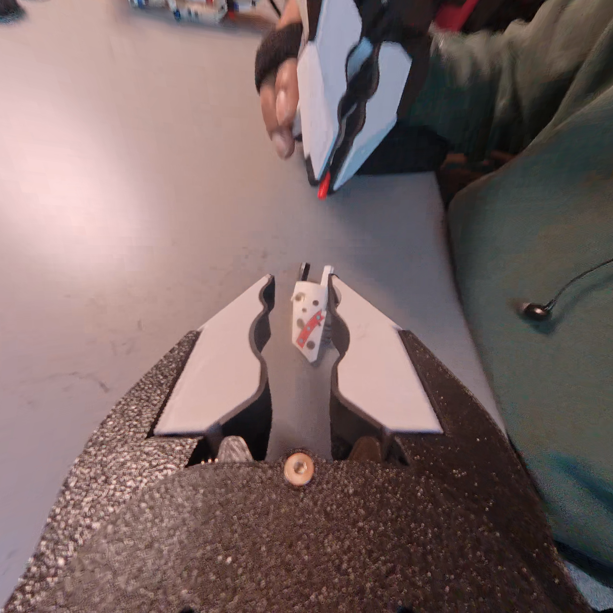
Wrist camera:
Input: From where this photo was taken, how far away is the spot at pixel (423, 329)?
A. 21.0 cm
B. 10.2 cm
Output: A
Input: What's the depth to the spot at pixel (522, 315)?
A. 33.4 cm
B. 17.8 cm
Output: B
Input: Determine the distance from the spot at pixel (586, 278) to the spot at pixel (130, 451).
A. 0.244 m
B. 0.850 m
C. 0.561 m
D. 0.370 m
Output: A
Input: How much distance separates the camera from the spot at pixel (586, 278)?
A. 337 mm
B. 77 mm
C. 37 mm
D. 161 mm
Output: D
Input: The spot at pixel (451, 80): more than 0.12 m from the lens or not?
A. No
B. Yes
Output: B
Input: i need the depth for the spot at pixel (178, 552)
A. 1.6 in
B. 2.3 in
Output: A
